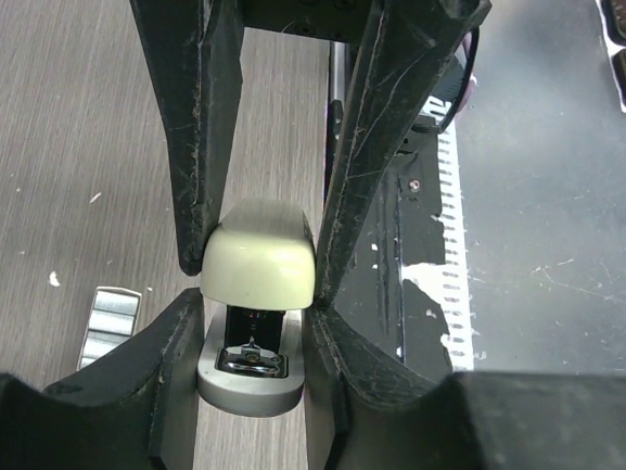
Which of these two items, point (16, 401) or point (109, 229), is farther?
point (109, 229)

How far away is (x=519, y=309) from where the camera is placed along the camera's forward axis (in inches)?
17.29

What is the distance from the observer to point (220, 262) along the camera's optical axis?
0.11m

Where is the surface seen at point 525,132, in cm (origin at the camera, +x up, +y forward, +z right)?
(10.6, 51.6, 21.8)

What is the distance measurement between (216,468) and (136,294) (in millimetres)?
126

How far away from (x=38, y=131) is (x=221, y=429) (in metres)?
0.25

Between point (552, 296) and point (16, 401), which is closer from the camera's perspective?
point (16, 401)

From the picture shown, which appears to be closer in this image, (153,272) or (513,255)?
(153,272)

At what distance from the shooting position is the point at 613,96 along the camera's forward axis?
0.60 metres

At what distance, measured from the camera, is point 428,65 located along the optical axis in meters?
0.09

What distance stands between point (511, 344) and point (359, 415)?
0.40 meters

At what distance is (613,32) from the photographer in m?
0.63

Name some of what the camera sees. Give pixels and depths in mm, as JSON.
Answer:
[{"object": "stapler", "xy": [257, 259], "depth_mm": 109}, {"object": "staples", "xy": [107, 324], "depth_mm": 285}]

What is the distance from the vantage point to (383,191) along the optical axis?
42.0cm

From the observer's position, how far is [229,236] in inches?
4.35

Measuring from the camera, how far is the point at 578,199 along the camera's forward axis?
51.5 centimetres

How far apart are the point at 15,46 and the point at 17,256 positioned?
0.539ft

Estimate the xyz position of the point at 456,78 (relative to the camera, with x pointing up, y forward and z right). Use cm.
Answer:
(15.5, 48.7, 14.0)
